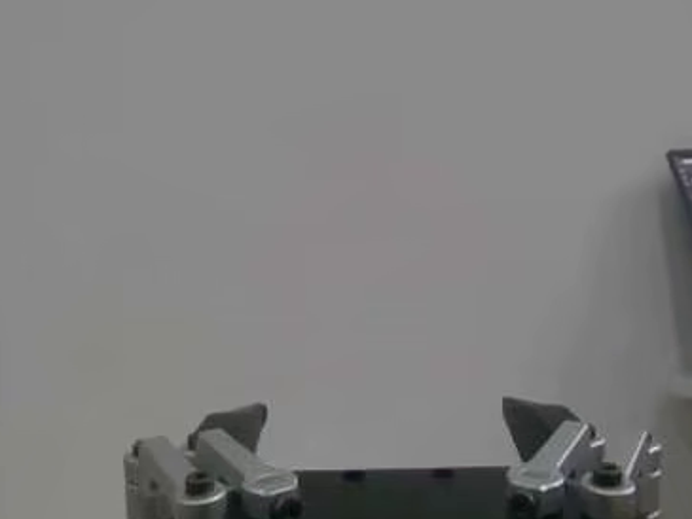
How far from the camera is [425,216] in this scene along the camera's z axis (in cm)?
62.4

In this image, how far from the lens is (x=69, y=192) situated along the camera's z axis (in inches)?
23.64

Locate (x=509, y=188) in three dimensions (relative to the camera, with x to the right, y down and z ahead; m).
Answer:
(0.168, -0.073, 0.638)

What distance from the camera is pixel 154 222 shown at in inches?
23.70

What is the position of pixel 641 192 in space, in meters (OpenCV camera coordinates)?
(0.316, -0.072, 0.654)

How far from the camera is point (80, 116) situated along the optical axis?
608 mm

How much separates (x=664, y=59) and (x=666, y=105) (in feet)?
0.174

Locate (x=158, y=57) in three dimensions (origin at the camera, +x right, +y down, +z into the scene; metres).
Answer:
(-0.182, -0.196, 0.621)

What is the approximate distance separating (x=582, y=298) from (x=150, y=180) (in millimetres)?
445

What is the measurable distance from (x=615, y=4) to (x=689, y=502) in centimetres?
53.6

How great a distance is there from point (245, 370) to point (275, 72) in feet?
0.962

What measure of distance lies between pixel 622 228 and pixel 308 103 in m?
0.351

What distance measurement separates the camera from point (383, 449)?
0.589 metres

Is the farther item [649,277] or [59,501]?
[649,277]

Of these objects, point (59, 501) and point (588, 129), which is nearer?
point (59, 501)

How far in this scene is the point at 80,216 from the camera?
598 millimetres

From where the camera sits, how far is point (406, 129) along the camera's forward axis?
0.635 m

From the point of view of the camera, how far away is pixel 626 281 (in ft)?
2.088

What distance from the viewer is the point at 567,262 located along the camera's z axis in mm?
633

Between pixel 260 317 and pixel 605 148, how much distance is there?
1.318ft
